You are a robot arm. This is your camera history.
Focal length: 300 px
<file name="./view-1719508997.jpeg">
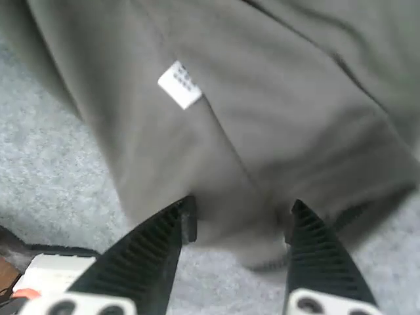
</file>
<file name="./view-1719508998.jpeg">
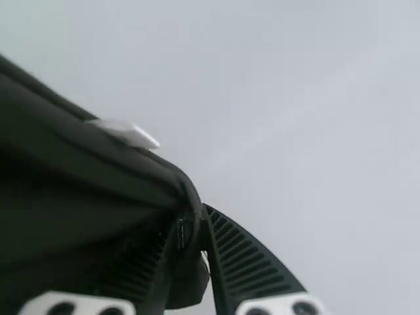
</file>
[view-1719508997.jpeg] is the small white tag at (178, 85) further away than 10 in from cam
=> No
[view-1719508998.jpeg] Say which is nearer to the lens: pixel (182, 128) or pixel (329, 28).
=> Pixel (329, 28)
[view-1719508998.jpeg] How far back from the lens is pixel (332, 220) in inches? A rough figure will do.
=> 18 in
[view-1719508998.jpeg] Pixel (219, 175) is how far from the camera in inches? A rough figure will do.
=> 19 in
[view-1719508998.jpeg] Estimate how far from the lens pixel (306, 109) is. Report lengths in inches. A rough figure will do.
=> 18 in
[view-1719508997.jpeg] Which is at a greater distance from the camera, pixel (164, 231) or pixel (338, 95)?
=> Pixel (338, 95)
